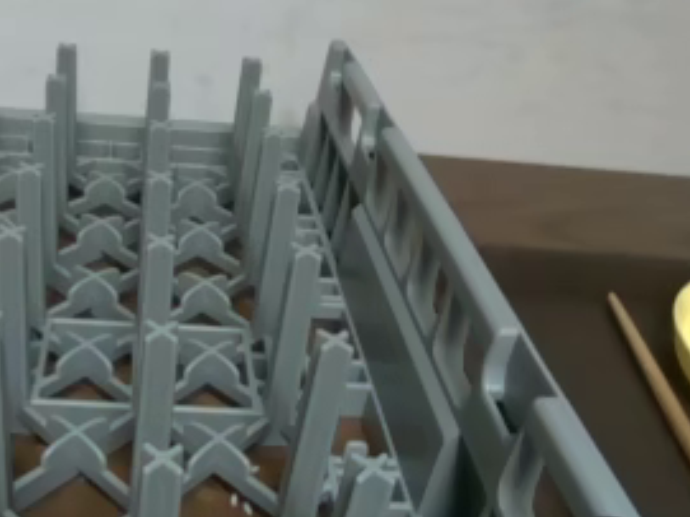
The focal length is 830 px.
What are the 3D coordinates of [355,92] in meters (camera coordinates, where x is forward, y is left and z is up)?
(0.447, -0.003, 0.087)

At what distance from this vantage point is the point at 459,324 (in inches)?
11.57

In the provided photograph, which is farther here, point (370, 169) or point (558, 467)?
point (370, 169)

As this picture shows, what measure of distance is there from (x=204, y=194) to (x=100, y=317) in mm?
121

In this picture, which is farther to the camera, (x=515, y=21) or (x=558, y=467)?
(x=515, y=21)

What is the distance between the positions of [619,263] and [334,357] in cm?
31.5

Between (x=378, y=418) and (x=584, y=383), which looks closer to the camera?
(x=378, y=418)

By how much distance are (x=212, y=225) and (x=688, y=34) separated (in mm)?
388

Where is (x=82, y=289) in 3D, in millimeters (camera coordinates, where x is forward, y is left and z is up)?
(374, 123, -14)

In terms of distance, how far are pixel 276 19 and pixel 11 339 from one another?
35.1 cm

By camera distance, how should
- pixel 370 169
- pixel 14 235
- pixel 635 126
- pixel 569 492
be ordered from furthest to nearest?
pixel 635 126
pixel 370 169
pixel 14 235
pixel 569 492

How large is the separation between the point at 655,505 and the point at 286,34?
0.376 metres

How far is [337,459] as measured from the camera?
0.321 m

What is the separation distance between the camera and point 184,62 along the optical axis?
1.892 ft

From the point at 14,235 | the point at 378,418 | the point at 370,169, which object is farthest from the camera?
the point at 370,169

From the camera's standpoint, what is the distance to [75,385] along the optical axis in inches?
13.22

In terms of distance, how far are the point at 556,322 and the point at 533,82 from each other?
23.3cm

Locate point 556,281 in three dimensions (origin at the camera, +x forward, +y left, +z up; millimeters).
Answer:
(497, -115, -13)

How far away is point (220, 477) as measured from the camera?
12.22 inches

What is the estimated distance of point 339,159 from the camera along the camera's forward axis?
1.507 ft

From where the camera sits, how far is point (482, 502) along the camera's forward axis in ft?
0.883

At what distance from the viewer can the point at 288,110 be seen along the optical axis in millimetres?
609

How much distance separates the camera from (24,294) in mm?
284
